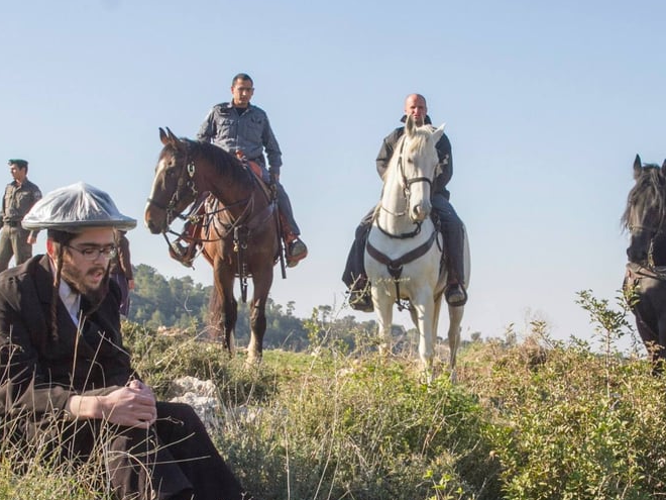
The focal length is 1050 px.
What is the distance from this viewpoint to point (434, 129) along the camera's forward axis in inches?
456

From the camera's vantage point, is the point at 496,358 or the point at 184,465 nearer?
the point at 184,465

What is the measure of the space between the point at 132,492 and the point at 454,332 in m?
8.98

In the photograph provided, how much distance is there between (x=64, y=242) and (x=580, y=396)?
10.8ft

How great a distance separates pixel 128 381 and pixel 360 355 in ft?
9.87

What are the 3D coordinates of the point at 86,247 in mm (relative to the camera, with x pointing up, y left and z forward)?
(7, 1146, 4986)

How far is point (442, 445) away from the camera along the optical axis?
6844mm

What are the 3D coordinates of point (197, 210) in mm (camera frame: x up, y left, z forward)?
(444, 1541, 12140)

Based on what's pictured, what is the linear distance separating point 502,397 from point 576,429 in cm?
204

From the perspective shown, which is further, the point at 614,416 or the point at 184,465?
the point at 614,416

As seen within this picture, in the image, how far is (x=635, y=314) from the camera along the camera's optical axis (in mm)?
10637

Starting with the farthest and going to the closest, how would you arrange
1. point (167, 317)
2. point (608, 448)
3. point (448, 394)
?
1. point (167, 317)
2. point (448, 394)
3. point (608, 448)

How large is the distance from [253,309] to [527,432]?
21.2 ft

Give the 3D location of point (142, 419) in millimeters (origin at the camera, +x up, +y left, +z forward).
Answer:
(-732, 818, 4558)

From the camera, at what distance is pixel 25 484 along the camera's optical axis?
3856mm

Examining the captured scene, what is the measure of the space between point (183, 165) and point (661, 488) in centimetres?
717

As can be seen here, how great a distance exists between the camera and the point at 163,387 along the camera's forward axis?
836 centimetres

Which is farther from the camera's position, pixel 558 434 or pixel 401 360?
pixel 401 360

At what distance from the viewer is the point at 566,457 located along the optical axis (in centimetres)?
608

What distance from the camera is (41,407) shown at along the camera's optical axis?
4668 mm

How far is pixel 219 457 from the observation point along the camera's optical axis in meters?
5.00

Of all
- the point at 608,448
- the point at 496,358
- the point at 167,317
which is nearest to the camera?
the point at 608,448

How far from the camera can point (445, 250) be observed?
11.8 m
